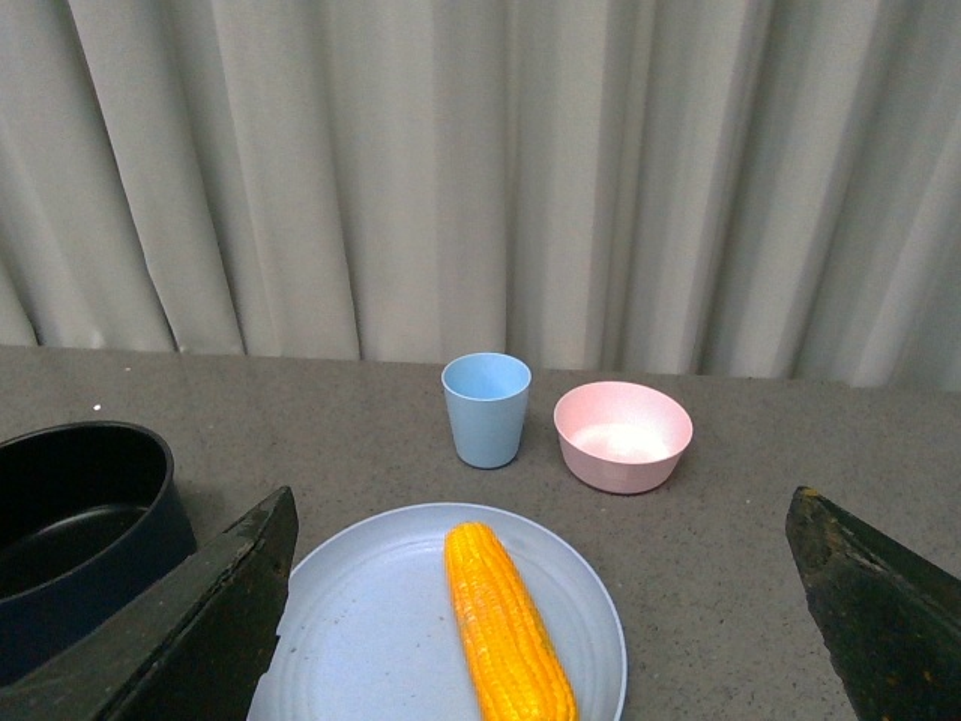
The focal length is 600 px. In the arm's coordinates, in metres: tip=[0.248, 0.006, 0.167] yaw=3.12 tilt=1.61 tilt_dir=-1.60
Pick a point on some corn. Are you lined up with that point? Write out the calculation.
Corn: at (503, 622)
Going straight down, the gripper lands: below the picture
Offset right in the picture: about -0.001 m
Offset up in the picture: about 0.156 m
Picture right, in the arm's axes = (cos(yaw), sin(yaw)) = (cos(3.12), sin(3.12)) = (-1.000, 0.022)
Picture up, in the arm's axes = (-sin(yaw), cos(yaw)) = (-0.022, -1.000)
Move = offset right * picture right + offset up * picture up = -0.001 * (-1.000, 0.022) + 0.156 * (-0.022, -1.000) = (-0.002, -0.156) m
New position = tip + move = (0.248, 0.006) + (-0.002, -0.156) = (0.246, -0.150) m
Distance to move = sqrt((-0.002)^2 + (-0.156)^2) = 0.156 m
Lined up (within 0.02 m)? 0.156 >= 0.02, so no
